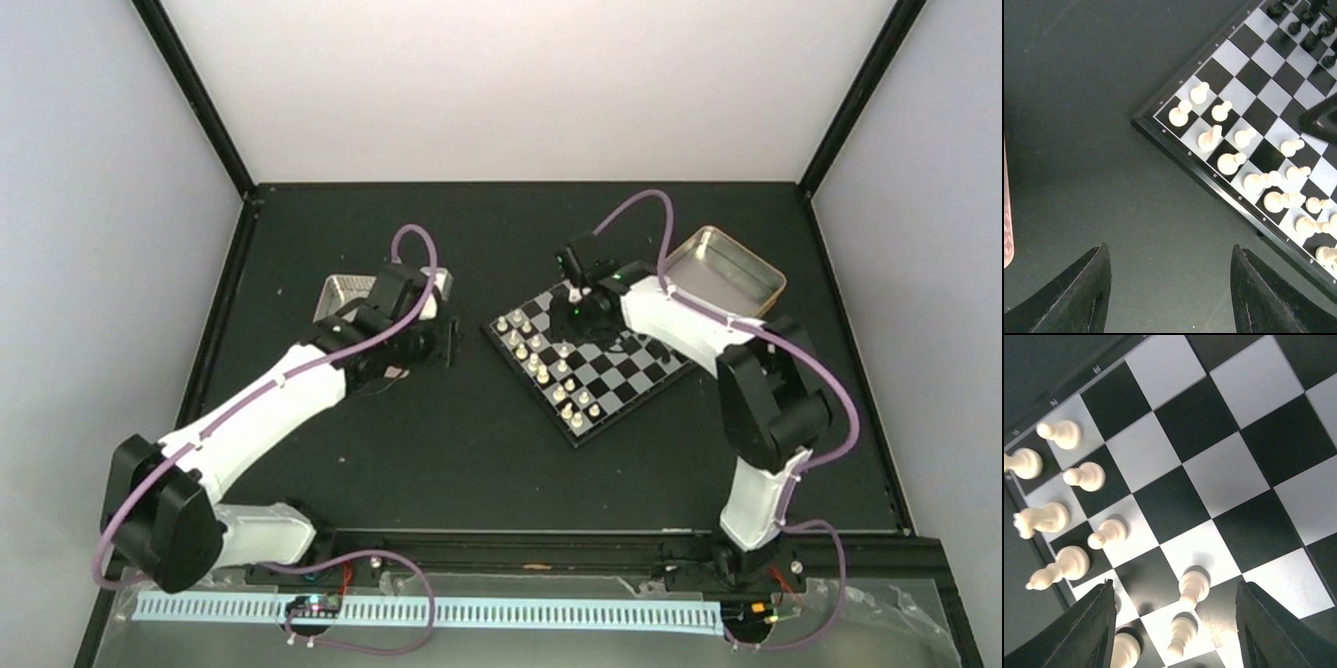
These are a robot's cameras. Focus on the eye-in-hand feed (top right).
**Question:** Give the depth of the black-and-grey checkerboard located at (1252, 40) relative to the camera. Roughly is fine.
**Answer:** 30 cm.

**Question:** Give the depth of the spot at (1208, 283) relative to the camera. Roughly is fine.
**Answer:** 25 cm.

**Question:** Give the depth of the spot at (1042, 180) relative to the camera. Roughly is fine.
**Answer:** 23 cm.

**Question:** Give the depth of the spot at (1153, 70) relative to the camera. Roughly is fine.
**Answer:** 28 cm.

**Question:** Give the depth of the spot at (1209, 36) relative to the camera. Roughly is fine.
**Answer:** 31 cm.

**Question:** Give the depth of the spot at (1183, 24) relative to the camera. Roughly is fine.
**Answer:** 30 cm.

